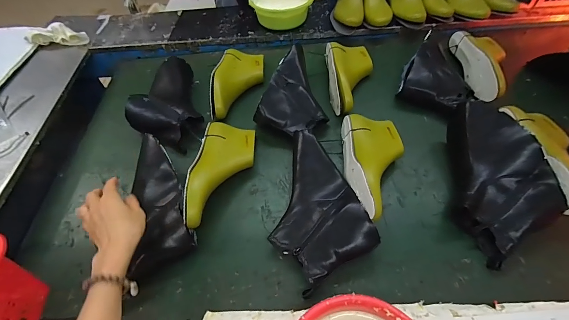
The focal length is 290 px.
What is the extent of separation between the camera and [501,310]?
1.367 feet

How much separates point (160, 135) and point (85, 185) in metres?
0.190

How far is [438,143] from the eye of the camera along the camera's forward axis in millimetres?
640

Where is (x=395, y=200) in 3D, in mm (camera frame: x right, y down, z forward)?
(217, 79, 563)

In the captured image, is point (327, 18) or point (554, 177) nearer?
point (554, 177)

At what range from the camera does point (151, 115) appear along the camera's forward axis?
2.187ft

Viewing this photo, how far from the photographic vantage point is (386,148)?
54.7 centimetres

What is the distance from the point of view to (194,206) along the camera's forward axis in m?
0.512

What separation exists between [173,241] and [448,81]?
2.268 ft

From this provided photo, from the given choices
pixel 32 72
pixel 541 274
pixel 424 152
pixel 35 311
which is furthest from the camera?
pixel 32 72

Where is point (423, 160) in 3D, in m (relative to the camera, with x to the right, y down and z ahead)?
(0.297, 0.000, 0.614)

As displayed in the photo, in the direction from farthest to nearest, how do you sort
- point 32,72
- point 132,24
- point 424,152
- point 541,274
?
point 132,24 → point 32,72 → point 424,152 → point 541,274

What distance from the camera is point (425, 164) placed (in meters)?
0.605

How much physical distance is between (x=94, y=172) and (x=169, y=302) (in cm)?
35.8

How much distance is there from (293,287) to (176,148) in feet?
1.334

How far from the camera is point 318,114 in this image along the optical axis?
65.2 cm

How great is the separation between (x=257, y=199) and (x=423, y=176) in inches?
13.47

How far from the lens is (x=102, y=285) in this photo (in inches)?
13.95

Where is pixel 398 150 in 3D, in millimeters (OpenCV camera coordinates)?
(221, -19, 557)

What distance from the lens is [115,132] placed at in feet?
2.369

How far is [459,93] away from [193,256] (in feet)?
2.200

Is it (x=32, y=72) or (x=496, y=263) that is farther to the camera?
(x=32, y=72)

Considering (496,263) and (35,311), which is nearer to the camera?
(35,311)
